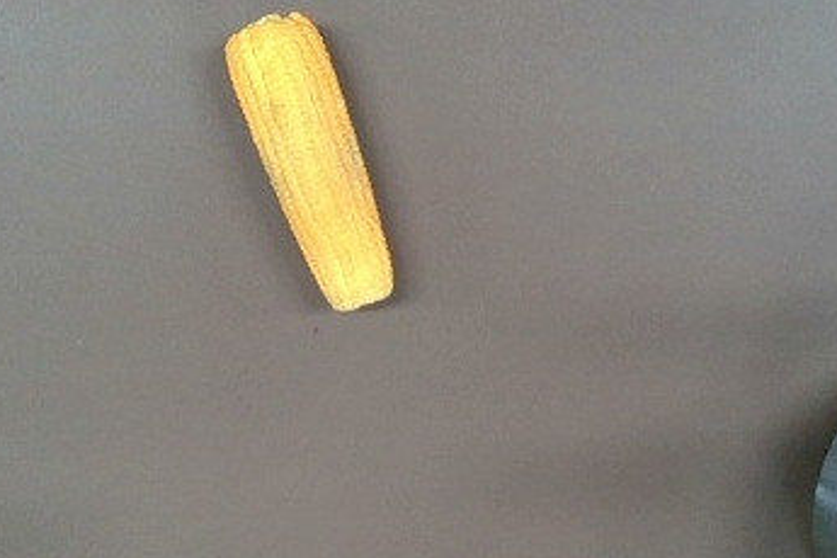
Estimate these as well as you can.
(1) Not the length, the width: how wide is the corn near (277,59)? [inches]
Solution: I'd estimate 1.9 in.
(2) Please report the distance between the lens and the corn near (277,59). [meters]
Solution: The depth is 0.459 m.
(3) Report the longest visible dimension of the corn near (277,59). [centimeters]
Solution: 15.0 cm end to end.
